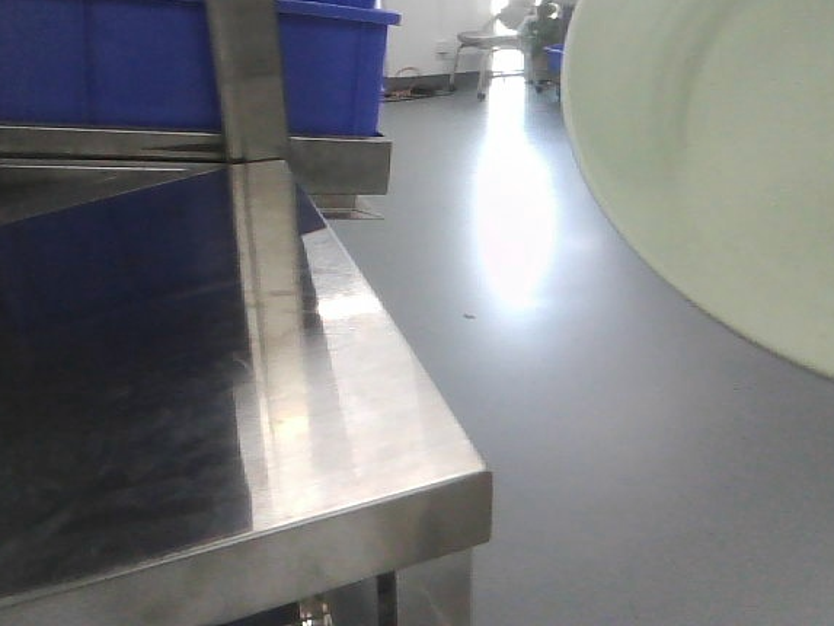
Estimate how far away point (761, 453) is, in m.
1.482
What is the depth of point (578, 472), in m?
1.481
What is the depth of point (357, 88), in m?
0.864
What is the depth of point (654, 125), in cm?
24.0
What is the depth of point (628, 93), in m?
0.247
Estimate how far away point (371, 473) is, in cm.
29.8
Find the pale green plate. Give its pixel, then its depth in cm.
(722, 86), 24.1 cm
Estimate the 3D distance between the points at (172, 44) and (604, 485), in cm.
112.4
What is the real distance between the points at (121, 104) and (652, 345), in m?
1.519
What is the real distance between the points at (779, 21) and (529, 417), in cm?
146.7
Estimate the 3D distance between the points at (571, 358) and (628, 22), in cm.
167.3
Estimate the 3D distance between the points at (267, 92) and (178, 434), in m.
0.499
